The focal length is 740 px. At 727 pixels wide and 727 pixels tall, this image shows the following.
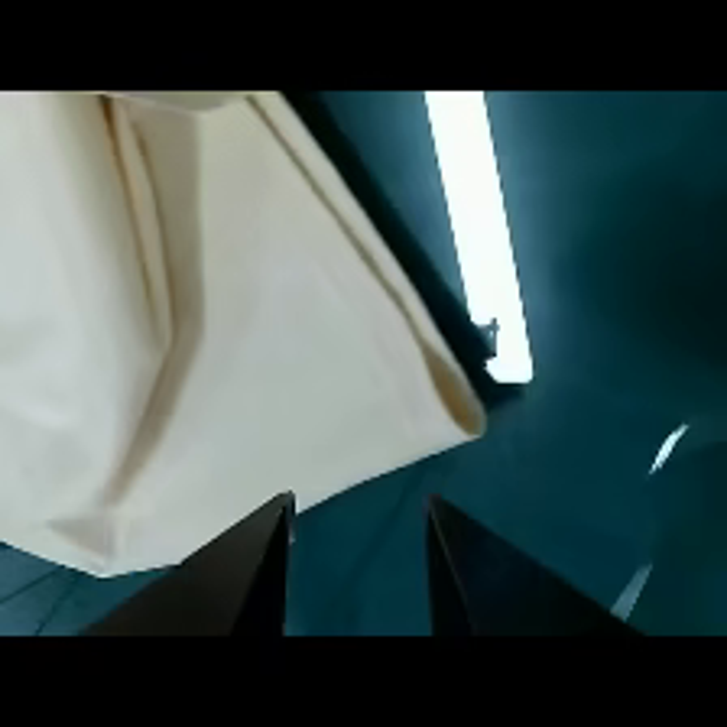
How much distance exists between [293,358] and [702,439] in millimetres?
133

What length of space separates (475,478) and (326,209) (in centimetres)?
10.7

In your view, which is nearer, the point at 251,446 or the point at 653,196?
the point at 653,196

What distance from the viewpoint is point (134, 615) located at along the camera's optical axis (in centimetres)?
11.0

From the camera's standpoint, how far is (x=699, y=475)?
0.730 ft

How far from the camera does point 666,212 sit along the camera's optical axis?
0.197 meters

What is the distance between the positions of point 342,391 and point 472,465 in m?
0.053

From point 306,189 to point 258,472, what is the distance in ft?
0.382

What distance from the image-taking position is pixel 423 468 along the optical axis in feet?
0.892

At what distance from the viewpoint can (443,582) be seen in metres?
0.143

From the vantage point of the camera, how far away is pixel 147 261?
0.267 metres

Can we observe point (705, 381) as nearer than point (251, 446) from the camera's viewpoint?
Yes

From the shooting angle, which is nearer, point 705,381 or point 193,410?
point 705,381

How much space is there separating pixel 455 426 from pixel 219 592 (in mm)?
143

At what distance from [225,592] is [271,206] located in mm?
157

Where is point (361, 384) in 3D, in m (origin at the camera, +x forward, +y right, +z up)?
(0.256, 0.016, 0.007)

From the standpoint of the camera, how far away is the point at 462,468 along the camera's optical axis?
0.264m

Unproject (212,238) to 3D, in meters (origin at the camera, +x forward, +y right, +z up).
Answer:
(0.259, -0.036, 0.058)

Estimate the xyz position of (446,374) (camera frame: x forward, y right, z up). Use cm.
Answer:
(24.0, 4.2, 0.9)

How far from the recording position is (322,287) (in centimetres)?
24.7

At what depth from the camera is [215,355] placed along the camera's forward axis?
0.282 meters
